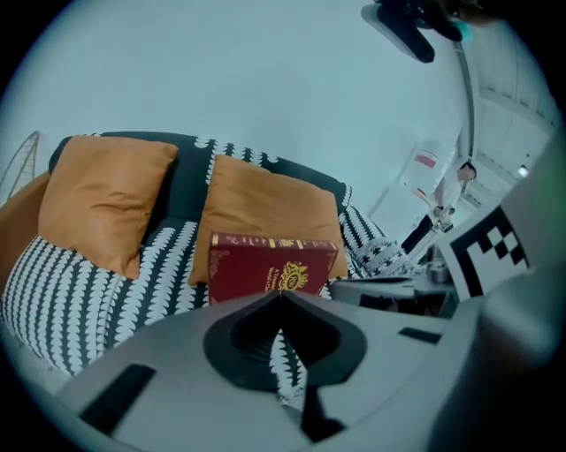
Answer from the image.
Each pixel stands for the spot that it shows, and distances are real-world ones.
Q: distance between the point at [343, 229] and the point at [188, 201]?
Answer:
27.7 inches.
How far is the point at [284, 114] from me, looking through this camera?
Answer:
16.2 inches.
Estimate how far from the lens the point at [326, 264] is.
Answer:
10.8 inches.
Quick one: depth of the point at [169, 273]?
Answer:
10.2 inches.
the point at [343, 229] or the point at [188, 201] nearer to camera
Answer:
The point at [188, 201].
